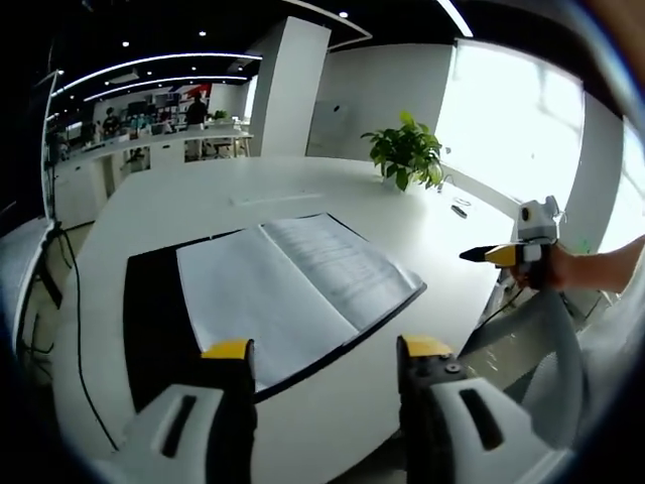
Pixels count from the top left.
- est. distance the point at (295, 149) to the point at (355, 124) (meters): 1.03
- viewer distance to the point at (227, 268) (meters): 0.32
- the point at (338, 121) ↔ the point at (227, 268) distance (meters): 3.38
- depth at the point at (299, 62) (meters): 2.10
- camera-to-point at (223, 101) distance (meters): 5.07
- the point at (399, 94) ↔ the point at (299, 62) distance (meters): 1.44
